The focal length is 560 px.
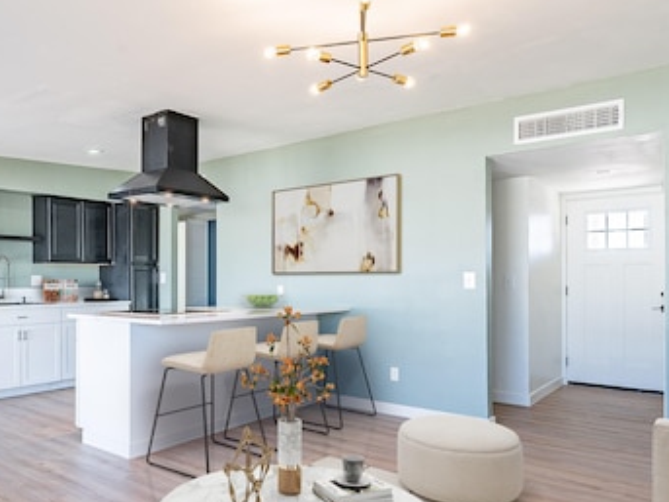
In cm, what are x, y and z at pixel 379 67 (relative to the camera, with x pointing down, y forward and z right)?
(-119, 386, 25)

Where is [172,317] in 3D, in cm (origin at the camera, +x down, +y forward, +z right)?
(49, 397, -119)

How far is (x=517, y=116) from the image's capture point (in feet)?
15.5

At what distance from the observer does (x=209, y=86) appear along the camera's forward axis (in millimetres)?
3936

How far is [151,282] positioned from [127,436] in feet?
11.2

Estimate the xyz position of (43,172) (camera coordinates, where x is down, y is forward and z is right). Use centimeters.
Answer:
(-92, 609, -339)

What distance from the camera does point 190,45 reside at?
3.21m

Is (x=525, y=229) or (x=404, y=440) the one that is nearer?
(x=404, y=440)

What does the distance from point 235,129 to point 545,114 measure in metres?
2.49

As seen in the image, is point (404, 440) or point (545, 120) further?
point (545, 120)

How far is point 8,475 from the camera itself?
3.12 meters

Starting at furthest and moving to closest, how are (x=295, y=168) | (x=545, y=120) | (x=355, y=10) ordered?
(x=295, y=168) → (x=545, y=120) → (x=355, y=10)

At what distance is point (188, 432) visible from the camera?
13.4 feet

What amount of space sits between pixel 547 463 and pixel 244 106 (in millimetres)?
3317

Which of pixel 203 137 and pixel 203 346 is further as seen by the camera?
pixel 203 137

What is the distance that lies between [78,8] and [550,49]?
8.93 feet

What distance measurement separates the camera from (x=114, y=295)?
6838mm

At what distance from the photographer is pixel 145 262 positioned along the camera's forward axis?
6785 millimetres

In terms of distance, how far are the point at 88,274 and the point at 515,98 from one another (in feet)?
17.1

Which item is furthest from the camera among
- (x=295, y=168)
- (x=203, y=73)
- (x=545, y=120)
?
(x=295, y=168)

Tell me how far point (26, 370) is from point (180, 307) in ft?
6.77

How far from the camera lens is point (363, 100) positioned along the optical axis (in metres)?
4.60

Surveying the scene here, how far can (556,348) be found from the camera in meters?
7.00
